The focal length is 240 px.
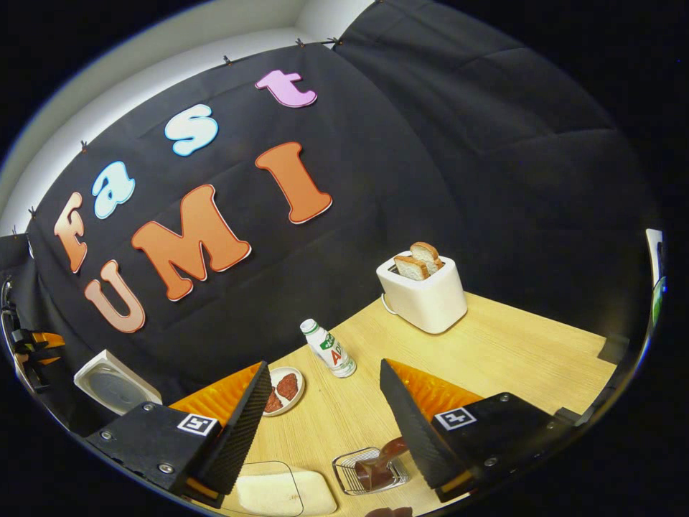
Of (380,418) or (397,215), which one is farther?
(397,215)

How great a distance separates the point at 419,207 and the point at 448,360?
69.5cm

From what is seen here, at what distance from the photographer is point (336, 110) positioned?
74.3 cm

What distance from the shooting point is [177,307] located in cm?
64.7

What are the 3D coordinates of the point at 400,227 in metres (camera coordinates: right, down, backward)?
(0.216, -0.136, -0.870)

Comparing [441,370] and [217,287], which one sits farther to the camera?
[217,287]

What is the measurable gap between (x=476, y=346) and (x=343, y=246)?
21.97 inches

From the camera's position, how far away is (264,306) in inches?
28.89

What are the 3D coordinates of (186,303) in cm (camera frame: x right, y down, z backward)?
(-54.1, 17.6, -65.4)

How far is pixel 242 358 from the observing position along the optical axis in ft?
2.43

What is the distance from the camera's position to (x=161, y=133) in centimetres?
52.8

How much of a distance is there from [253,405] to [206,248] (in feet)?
2.29

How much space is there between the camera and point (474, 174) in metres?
0.77

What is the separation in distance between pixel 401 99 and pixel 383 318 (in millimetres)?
1034

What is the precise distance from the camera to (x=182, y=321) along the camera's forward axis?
25.82 inches

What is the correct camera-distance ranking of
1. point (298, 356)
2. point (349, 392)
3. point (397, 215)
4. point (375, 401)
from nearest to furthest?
1. point (375, 401)
2. point (349, 392)
3. point (298, 356)
4. point (397, 215)

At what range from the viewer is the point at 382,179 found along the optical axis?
0.83 meters
